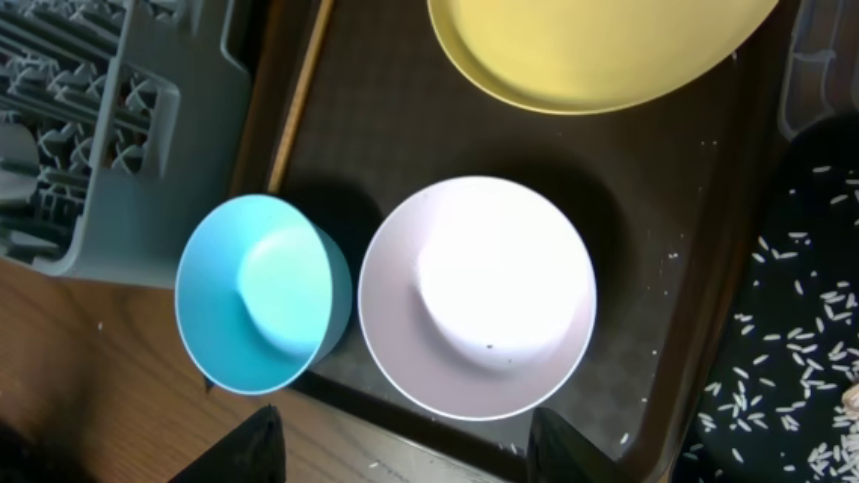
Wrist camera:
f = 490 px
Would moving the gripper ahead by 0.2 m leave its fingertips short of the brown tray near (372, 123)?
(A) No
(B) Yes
(B)
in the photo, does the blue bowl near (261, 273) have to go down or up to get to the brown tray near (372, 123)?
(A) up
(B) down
(A)
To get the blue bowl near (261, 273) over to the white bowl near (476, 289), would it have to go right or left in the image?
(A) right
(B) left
(A)
